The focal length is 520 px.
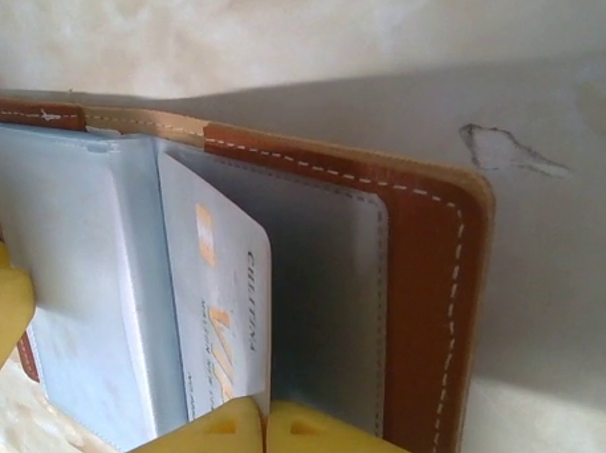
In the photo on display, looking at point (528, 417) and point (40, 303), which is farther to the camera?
point (40, 303)

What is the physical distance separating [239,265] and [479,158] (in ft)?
0.145

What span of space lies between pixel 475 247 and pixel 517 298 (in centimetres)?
2.0

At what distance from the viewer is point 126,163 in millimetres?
113

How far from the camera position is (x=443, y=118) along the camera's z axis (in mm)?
89

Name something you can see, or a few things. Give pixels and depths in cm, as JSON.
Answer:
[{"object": "holder", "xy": [423, 292], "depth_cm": 8.7}, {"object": "pale credit card", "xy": [224, 305], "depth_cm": 10.0}]

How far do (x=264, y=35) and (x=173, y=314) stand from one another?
70 millimetres

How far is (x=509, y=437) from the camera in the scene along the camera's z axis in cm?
10.5

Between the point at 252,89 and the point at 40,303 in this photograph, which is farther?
the point at 40,303

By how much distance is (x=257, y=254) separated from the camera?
85mm

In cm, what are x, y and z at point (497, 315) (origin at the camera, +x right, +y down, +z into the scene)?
(3.5, 1.6, 9.7)

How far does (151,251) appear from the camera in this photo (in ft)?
0.396

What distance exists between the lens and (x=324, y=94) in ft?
0.319

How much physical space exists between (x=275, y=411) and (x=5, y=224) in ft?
0.358

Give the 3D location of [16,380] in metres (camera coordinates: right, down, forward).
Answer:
(-0.117, 0.063, 0.203)

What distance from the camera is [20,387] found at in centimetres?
20.4

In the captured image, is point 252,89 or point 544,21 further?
point 252,89

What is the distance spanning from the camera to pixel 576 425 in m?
0.097
